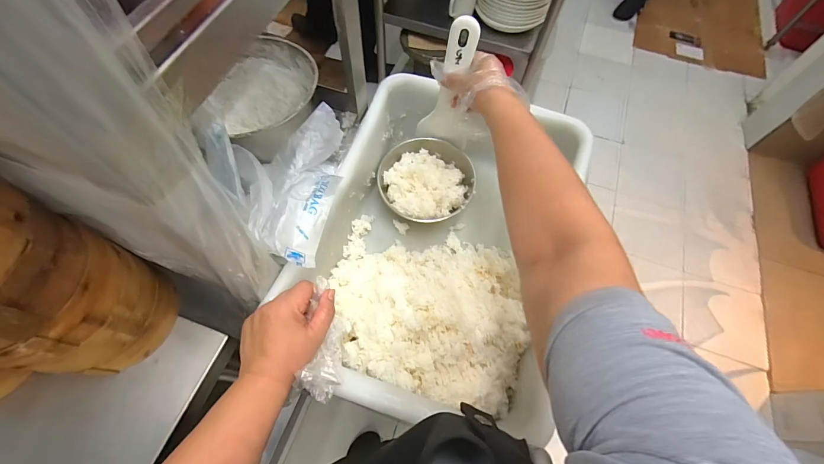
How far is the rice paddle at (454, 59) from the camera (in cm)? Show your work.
Opposite edges: (471, 15), (430, 137)
Actual size ≈ 20.2 cm
Size in the image = sqrt((471 - 430)^2 + (137 - 15)^2) = 129 px
Focal length ≈ 350 px
Distance from the camera = focal length * actual size / size in the image = 350 * 20.2 / 129 = 54.8 cm
